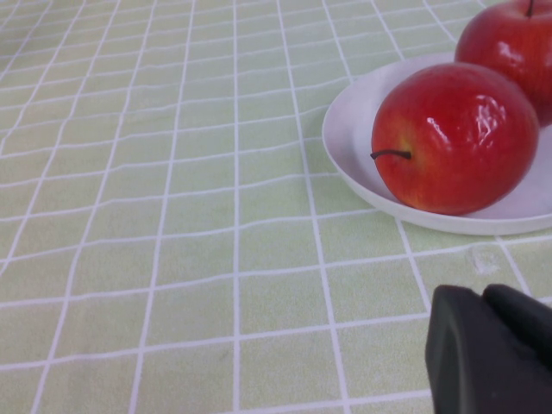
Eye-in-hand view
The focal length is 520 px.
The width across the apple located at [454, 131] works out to 81 millimetres.
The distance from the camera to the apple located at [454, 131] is 250 millimetres.
